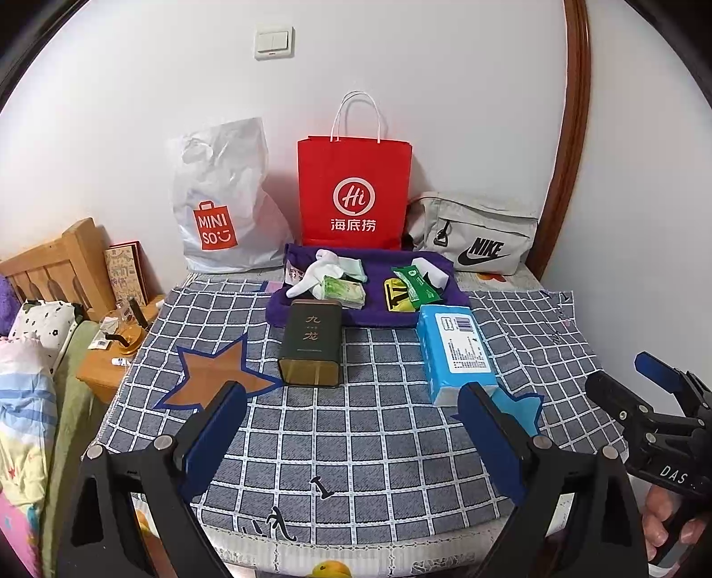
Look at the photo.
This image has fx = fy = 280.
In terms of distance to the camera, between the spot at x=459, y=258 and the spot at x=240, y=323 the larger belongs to the spot at x=459, y=258.
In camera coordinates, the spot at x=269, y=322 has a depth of four hundred fifty millimetres.
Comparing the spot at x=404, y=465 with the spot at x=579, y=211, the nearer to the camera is the spot at x=404, y=465.
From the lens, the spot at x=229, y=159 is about four hundred twelve millimetres away.
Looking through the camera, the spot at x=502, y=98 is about five hundred thirteen millimetres away.
